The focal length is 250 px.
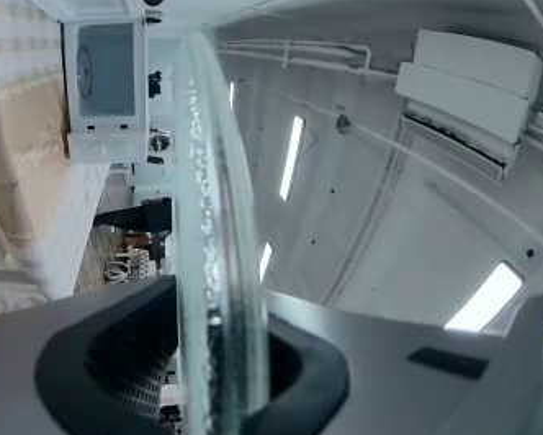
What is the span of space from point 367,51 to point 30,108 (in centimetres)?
239.2

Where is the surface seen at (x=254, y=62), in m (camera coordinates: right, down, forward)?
(-0.228, -3.704, 5.313)

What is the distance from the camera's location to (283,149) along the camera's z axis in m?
4.977

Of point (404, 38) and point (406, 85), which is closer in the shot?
point (406, 85)

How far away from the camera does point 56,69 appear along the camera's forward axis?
392 mm

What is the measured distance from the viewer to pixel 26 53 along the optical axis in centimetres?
25.3

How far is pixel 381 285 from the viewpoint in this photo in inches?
123.78

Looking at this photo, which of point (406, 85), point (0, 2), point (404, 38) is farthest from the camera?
point (404, 38)

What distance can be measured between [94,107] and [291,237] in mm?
4729

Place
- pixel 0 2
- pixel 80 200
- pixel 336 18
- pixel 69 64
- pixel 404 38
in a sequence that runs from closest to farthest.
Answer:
pixel 0 2, pixel 69 64, pixel 80 200, pixel 404 38, pixel 336 18

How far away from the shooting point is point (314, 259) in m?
4.499

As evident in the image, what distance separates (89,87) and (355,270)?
3565 millimetres

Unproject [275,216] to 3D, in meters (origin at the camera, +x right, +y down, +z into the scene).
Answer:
(0.093, -0.015, 5.560)

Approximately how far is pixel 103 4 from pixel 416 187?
286.1cm

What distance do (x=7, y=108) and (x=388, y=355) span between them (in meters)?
0.547

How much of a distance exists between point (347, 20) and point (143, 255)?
530.8 centimetres

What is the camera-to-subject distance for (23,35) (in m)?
0.227

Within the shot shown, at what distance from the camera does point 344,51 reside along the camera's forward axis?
211.5cm

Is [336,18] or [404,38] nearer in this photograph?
[404,38]

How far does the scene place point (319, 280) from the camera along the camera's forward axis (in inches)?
173.76

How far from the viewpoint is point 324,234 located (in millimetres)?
4229

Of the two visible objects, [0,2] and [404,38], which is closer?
[0,2]

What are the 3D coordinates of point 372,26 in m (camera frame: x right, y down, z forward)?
(1.263, -1.980, 2.296)
